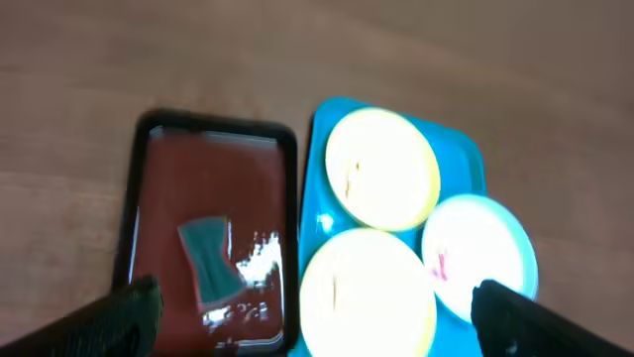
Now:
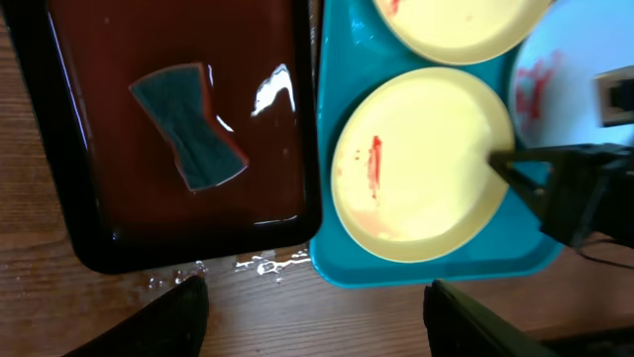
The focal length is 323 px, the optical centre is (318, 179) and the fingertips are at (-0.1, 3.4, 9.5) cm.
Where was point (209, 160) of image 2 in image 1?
[221, 280]
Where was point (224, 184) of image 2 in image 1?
[227, 301]
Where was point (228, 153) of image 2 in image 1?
[234, 277]
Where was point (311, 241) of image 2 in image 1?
[289, 355]
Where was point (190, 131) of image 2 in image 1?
[212, 258]
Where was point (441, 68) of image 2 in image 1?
[376, 231]
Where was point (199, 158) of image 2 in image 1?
[214, 278]
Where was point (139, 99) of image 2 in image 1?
[182, 235]
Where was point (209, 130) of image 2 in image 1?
[224, 260]
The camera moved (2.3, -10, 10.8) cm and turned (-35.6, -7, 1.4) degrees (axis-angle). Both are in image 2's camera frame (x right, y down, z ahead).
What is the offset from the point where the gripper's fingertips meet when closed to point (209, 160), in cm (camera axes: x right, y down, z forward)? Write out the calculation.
In image 1: (221, 280)
Lens distortion: small
Without the rotation = (221, 280) rotated by (35.6, 7, -1.4) degrees = (264, 74)
Shift in y = 74 - 160 = -86 px
Pixels from centre = 74 - 179 = -105 px
Depth = (focal length × move down - pixels from centre × move ahead) / shift = (323 × (-10) - (-105) × 10.8) / (-86) = (-3230 - (-1134)) / (-86) = -2096 / (-86) = 24.4 cm
Right of the camera = (x - centre x) × depth / focal length = (209 - 318) × 24.4 / 323 = -8.2 cm
Down from the camera = (y - centre y) × depth / focal length = (160 - 179) × 24.4 / 323 = -1.4 cm
Offset = (right, down, depth) - fingertips = (-8.2, -1.4, 24.4) - (-0.1, 3.4, 9.5) = (-8.1, -4.8, 14.9) cm
Is that point where the fingertips would close? no
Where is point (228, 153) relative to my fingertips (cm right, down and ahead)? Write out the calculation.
In image 1: (234, 277)
Lens distortion: small
Without the rotation = (234, 277) rotated by (35.6, 7, -1.4) degrees = (276, 71)
Shift in y = 71 - 153 = -82 px
Pixels from centre = 71 - 179 = -108 px
Depth = (focal length × move down - pixels from centre × move ahead) / shift = (323 × (-10) - (-108) × 10.8) / (-82) = (-3230 - (-1166.4)) / (-82) = -2063.6 / (-82) = 25.2 cm
Right of the camera = (x - centre x) × depth / focal length = (228 - 318) × 25.2 / 323 = -7.0 cm
Down from the camera = (y - centre y) × depth / focal length = (153 - 179) × 25.2 / 323 = -2.0 cm
Offset = (right, down, depth) - fingertips = (-7.0, -2.0, 25.2) - (-0.1, 3.4, 9.5) = (-6.9, -5.4, 15.7) cm
Is that point where the fingertips would close? no
